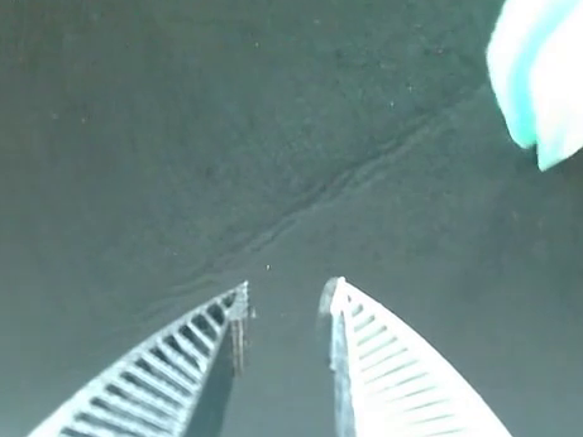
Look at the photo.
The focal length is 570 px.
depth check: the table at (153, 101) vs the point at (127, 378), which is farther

Measured from the camera, the farther of the table at (153, 101) and the point at (127, 378) is the table at (153, 101).

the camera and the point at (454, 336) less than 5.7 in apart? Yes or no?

no

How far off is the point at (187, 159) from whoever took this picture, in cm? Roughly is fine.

Along the camera's viewing axis, the point at (187, 159) is 36 cm out.

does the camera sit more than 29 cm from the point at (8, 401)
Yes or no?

yes

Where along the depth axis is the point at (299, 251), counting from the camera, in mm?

From the lens, the point at (299, 251) is about 329 mm away.

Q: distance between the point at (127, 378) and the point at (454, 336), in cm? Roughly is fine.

Taking depth into account, the point at (127, 378) and the point at (454, 336) are 22 cm apart.

